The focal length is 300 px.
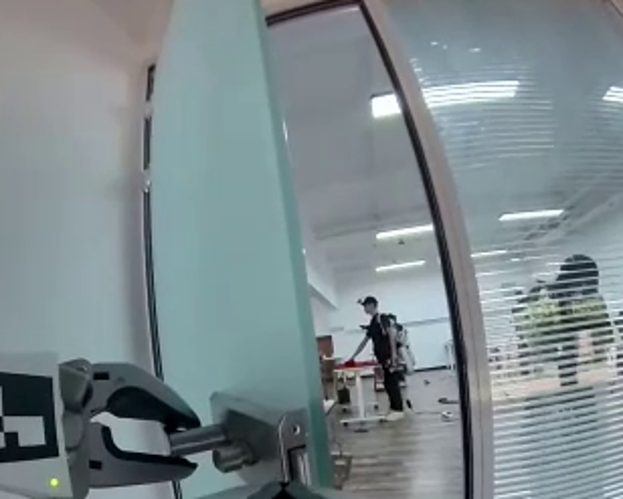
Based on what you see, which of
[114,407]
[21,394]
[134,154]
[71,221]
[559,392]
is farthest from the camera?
[134,154]

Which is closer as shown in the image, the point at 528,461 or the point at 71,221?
the point at 528,461

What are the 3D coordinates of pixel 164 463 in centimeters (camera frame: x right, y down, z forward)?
(-11.9, 16.7, 18.8)

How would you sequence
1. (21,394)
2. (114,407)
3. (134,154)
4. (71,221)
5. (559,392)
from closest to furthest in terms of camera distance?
(21,394) → (114,407) → (559,392) → (71,221) → (134,154)

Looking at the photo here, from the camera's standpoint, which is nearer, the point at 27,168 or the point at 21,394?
the point at 21,394

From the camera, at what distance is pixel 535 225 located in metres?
0.753

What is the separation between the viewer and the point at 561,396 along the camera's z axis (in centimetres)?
61.8

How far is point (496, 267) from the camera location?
29.11 inches

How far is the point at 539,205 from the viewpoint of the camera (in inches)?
30.17

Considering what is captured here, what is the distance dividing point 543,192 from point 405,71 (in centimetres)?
53.4

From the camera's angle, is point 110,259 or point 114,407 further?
point 110,259

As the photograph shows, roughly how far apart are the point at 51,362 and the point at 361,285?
2839 mm

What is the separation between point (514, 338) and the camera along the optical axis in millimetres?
683

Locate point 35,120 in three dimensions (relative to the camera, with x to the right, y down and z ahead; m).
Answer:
(-0.748, -0.418, 0.680)

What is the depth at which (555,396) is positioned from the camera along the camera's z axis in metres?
0.622

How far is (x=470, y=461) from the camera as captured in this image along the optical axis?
594mm

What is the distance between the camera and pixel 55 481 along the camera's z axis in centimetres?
10.6

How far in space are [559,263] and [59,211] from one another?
53.40 inches

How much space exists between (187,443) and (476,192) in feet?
2.850

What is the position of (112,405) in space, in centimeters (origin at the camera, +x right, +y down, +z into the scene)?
(-16.0, 11.7, 19.1)

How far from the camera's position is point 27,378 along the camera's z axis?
124 millimetres

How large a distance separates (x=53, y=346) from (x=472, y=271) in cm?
106.4

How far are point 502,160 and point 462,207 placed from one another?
19.9 cm
